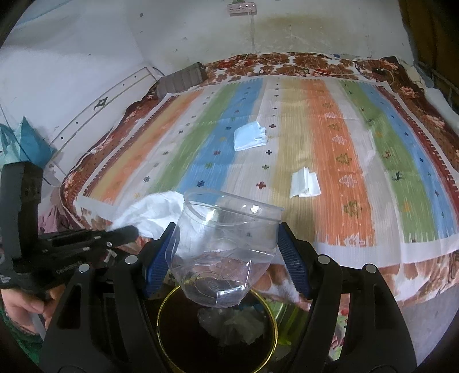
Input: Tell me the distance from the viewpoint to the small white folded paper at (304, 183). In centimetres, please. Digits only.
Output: 31.1
